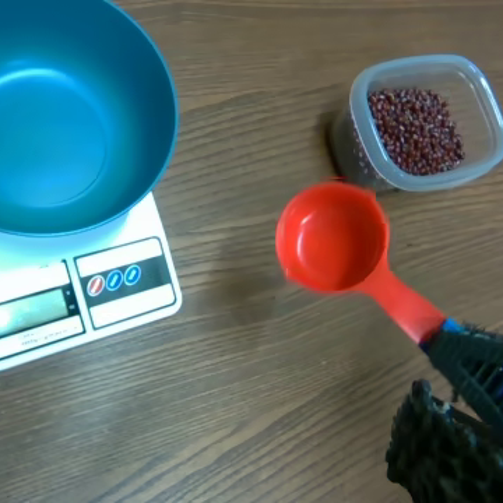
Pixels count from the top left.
Operator: Give me the side offset to the red scoop, measured from the fingertips. Reply in plain English.
Robot: For the red scoop: 9.0 centimetres to the right.
Operator: Where is the blue bowl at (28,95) left-right relative to the gripper fingers, and how far? Reply in plain English.
Robot: For the blue bowl: 11.6 centimetres to the left.
Operator: how far in front of the tool tip is the red scoop, along the approach
Reply in plain English.
Robot: 18.5 centimetres more.
Operator: Is the white scale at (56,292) within a radius of 60 centimetres around the gripper fingertips?
Robot: Yep
Operator: Would moving the gripper 11 centimetres in its pointing direction leave it still before the blue bowl?
Robot: Yep
Operator: How far up or down in the gripper frame must the TCP shift to be aligned with the blue bowl? Reply in plain English.
Robot: The blue bowl is 3.0 centimetres up.
